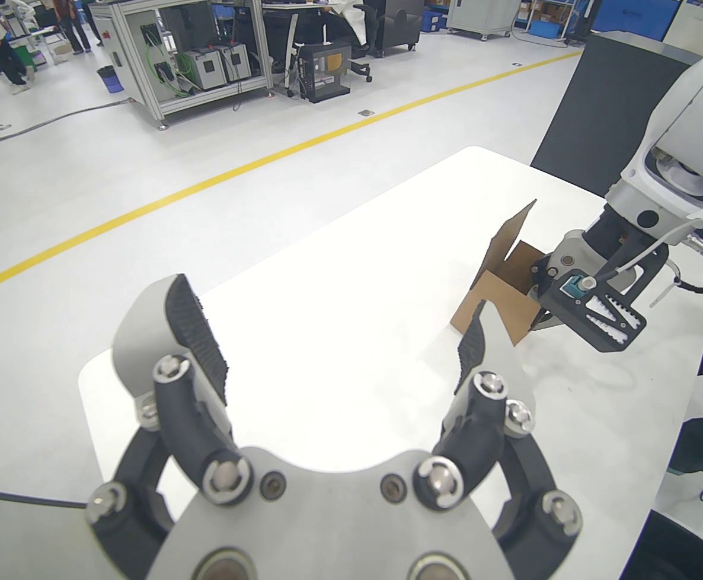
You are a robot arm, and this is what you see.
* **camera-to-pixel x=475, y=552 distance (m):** 0.05
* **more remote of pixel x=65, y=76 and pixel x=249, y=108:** pixel x=65, y=76
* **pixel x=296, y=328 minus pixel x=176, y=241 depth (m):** -1.04
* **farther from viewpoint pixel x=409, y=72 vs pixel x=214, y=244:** pixel x=409, y=72
